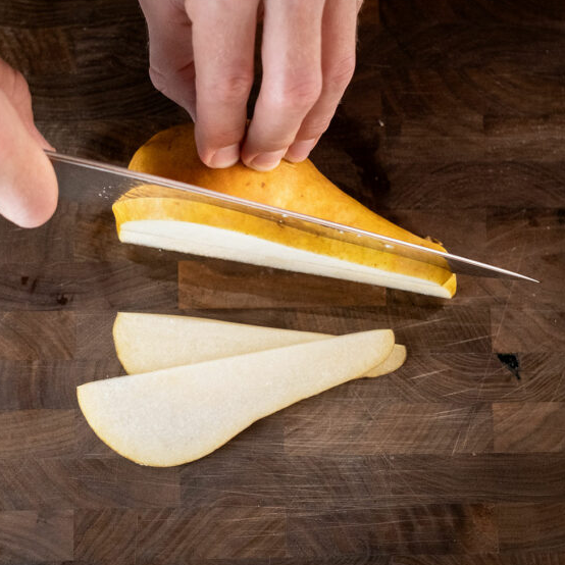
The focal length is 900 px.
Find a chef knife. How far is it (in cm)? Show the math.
Position in the image: (159, 185)
Endpoints: (50, 160), (534, 280)
Span in the image = √((534 - 50)² + (280 - 160)²) = 499 px
Actual span ≈ 16.1 cm
Distance = focal length · actual span / span in the image = 900 · 16.1 / 499 = 29.0 cm
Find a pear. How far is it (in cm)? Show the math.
Position in the image: (259, 232)
Endpoints: (131, 166), (454, 275)
Span in the image = √((454 - 131)² + (275 - 166)²) = 341 px
Actual span ≈ 11.5 cm
Distance = focal length · actual span / span in the image = 900 · 11.5 / 341 = 30.4 cm
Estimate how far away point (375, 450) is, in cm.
31.7
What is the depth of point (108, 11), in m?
0.33
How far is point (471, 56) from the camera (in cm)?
32.5
